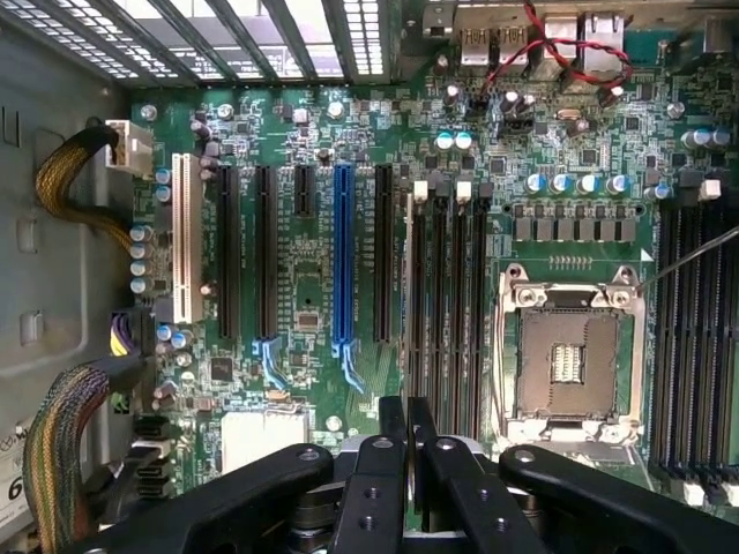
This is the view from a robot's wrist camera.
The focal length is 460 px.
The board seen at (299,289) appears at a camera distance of 242 mm.
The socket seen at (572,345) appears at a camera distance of 233 mm.
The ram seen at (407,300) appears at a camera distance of 235 mm.
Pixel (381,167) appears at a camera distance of 225 mm.
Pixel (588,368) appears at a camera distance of 233 mm.
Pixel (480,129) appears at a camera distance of 232 mm.
